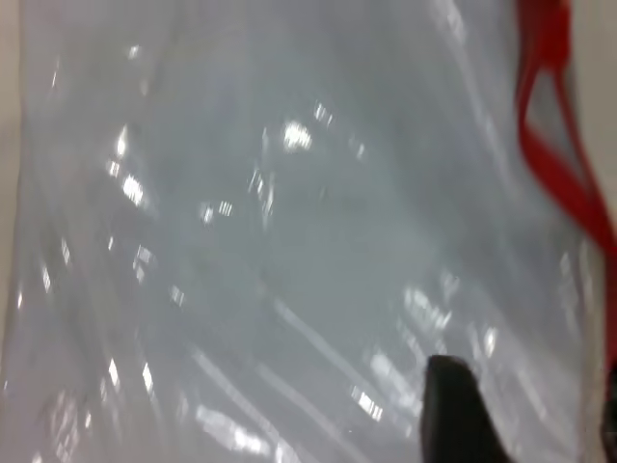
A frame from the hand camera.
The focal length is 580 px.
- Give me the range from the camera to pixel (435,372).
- ~11.8 cm.
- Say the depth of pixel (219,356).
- ~23.5 cm.
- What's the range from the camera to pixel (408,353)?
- ~22.0 cm.
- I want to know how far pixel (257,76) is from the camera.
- ~24.2 cm.
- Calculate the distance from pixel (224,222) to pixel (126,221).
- ~4.3 cm.
